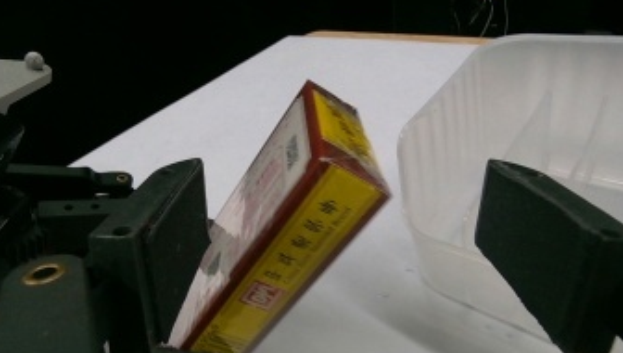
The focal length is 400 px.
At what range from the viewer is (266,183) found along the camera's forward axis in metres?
0.12

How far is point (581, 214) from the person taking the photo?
7.4 centimetres

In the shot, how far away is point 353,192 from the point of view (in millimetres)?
103

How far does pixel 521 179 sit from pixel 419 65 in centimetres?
40.6

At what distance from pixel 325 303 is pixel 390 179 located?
124 millimetres

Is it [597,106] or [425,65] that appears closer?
[597,106]

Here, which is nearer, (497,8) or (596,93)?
(596,93)

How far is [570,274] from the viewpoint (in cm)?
7.4

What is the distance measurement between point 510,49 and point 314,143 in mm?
199

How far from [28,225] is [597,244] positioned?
17.9 centimetres

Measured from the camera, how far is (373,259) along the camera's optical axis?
0.26m

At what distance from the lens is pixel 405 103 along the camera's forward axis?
0.41 m

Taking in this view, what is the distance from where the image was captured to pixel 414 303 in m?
0.23

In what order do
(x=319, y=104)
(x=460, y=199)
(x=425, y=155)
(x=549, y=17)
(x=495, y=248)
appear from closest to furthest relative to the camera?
(x=495, y=248)
(x=319, y=104)
(x=425, y=155)
(x=460, y=199)
(x=549, y=17)

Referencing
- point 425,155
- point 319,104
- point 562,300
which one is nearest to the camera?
point 562,300

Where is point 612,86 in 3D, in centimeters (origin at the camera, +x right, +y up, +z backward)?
(16.9, 5.0, -22.5)

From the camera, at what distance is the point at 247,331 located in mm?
130

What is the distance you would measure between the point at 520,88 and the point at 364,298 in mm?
163

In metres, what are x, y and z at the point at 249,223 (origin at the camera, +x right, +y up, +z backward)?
(-0.019, -0.014, -0.123)

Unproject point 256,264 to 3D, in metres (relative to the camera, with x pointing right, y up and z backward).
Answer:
(-0.016, -0.025, -0.115)

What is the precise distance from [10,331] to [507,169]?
0.10 m

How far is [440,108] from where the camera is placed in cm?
21.7
